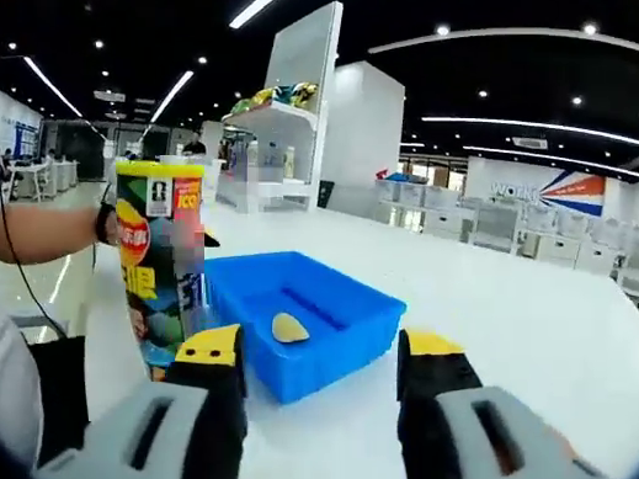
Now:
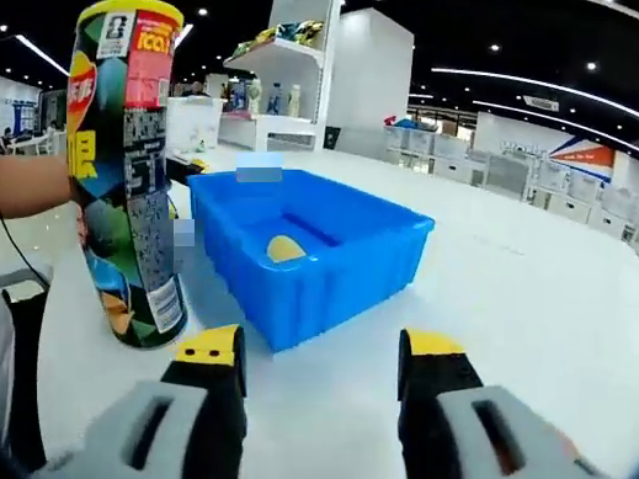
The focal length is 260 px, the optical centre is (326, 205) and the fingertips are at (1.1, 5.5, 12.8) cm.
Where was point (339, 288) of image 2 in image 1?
[332, 362]
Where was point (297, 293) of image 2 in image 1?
[298, 368]
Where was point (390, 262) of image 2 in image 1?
[368, 340]
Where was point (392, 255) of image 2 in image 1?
[368, 335]
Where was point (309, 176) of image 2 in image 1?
[304, 259]
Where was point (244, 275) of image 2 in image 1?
[258, 353]
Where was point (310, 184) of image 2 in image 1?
[305, 265]
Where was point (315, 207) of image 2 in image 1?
[311, 285]
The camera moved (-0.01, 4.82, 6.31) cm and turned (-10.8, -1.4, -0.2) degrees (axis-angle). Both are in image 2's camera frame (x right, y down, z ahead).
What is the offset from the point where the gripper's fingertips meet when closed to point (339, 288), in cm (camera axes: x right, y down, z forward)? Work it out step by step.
In image 1: (332, 362)
Lens distortion: too large to triangulate
Estimated depth ≈ 16.0 cm
Right of the camera ≈ 0.8 cm
Down from the camera ≈ 5.4 cm
Offset = (right, down, depth) - fingertips = (0.8, 5.4, 16.0) - (1.1, 5.5, 12.8) = (-0.3, -0.1, 3.2) cm
Is that point where the fingertips would close? no
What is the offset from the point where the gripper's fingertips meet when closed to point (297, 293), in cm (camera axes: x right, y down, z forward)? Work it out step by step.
In image 1: (298, 368)
Lens distortion: too large to triangulate
Estimated depth ≈ 13.6 cm
Right of the camera ≈ -1.6 cm
Down from the camera ≈ 4.9 cm
Offset = (right, down, depth) - fingertips = (-1.6, 4.9, 13.6) - (1.1, 5.5, 12.8) = (-2.7, -0.6, 0.8) cm
Is that point where the fingertips would close? maybe
